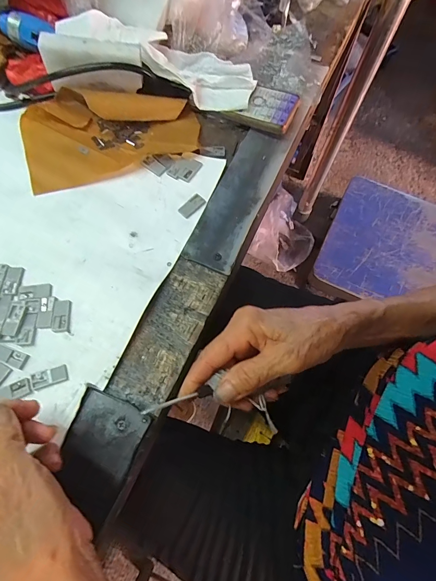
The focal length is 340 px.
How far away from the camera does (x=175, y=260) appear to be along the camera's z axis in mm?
335

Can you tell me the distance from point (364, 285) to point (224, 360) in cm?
80.3

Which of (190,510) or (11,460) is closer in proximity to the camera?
(11,460)

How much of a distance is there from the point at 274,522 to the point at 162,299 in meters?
0.225

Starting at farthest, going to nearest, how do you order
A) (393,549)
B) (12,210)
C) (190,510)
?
(12,210) → (190,510) → (393,549)

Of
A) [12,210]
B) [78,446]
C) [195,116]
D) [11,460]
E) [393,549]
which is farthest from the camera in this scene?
[195,116]

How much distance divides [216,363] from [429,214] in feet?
3.533

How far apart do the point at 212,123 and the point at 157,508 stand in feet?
1.349

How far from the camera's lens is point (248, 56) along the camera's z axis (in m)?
0.441

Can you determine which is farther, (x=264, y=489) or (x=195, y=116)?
(x=195, y=116)

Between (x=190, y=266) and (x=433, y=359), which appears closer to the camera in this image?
(x=433, y=359)

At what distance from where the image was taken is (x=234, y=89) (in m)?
0.407

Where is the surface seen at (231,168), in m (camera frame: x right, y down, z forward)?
(0.015, -0.136, 0.384)

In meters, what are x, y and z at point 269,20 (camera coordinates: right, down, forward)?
(0.078, -0.406, 0.518)

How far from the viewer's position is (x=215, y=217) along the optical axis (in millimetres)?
353

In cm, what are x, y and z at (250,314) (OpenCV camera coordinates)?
(2.3, 1.7, 24.9)

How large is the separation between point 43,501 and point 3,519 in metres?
0.017

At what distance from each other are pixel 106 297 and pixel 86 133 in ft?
0.705

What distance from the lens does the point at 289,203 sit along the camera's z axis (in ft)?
3.789

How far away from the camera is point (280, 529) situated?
1.002 feet

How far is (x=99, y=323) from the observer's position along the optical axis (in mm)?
301

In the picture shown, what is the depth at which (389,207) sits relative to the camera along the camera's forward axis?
1.065 m

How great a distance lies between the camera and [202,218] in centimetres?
35.0
